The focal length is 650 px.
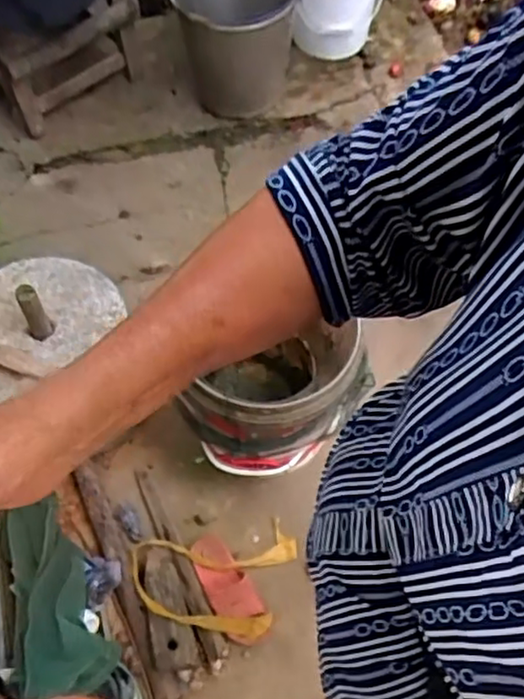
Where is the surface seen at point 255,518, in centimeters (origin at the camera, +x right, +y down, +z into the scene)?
(-1.4, 34.2, 123.0)

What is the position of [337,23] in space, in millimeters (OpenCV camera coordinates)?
(192, -810, 1890)

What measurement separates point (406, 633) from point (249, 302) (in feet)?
0.649

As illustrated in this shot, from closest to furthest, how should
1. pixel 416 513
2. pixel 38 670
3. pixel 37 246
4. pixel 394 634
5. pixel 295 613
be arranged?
pixel 416 513
pixel 394 634
pixel 38 670
pixel 295 613
pixel 37 246

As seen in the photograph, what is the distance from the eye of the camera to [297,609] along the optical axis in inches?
43.90

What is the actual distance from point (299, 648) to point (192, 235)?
3.290 feet

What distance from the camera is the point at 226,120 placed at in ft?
6.025

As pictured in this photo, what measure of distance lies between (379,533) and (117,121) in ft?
5.343

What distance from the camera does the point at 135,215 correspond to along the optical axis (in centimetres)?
166.2

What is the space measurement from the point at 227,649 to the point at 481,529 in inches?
38.22

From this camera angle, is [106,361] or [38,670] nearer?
[106,361]

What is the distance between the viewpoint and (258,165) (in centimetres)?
177.2

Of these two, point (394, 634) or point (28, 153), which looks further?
point (28, 153)

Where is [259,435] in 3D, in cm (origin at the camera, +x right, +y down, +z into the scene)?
(-0.5, 15.3, 106.3)

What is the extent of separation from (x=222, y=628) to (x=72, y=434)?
0.933 meters

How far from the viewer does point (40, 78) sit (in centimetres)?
166.1

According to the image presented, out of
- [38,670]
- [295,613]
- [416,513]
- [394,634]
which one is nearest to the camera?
[416,513]

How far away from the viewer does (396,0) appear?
2.102m

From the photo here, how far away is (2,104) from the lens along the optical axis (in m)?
1.787

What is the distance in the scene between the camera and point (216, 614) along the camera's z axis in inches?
42.99

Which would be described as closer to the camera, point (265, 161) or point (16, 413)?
point (16, 413)

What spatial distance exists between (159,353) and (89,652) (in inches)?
29.38

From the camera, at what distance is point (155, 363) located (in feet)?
1.009
